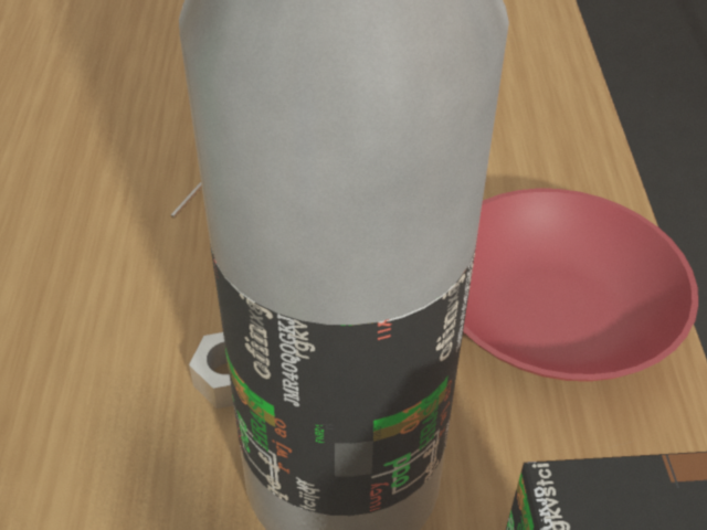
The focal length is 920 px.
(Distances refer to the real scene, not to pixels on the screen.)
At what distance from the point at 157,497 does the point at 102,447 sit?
1.52 inches

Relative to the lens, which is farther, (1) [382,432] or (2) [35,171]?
(2) [35,171]

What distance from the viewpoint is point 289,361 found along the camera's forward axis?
0.29 meters

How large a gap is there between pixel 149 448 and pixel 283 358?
15.9 centimetres

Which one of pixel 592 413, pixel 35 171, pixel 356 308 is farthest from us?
pixel 35 171

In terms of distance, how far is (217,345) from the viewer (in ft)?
1.46

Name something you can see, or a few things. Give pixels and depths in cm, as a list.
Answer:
- bowl (576, 286): 48.9 cm

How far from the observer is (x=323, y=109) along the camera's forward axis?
21.7 cm

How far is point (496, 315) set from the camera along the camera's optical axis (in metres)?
0.47

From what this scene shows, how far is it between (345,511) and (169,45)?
1.341ft

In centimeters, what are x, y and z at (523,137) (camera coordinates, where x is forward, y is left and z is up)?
(58.2, -10.7, 8.0)

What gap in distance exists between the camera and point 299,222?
24.4 centimetres

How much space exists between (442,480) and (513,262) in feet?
0.46

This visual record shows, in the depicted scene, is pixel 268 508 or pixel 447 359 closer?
pixel 447 359

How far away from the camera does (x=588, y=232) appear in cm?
50.2

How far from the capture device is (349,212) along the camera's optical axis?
24.0cm

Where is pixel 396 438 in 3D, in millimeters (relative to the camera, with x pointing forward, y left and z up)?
(325, -15, -61)

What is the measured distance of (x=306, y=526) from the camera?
367 mm
